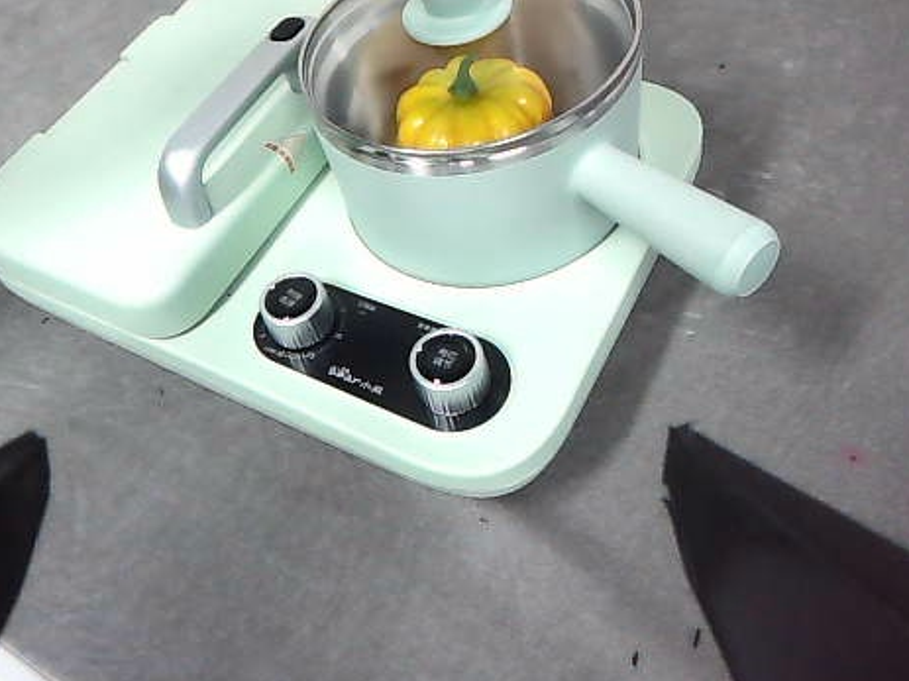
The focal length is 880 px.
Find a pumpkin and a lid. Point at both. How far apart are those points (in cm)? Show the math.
Pumpkin: at (476, 101), depth: about 43.8 cm
Lid: at (544, 4), depth: about 43.0 cm
Gap across the image: about 5.5 cm
Depth gap = 43.8 - 43.0 = 0.8 cm
Total distance = sqrt(gap across the image^2 + depth gap^2) = sqrt(5.5^2 + 0.8^2) = 5.6 cm
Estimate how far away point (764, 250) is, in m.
0.33
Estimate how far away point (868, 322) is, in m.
0.42
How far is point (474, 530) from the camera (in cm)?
40.6
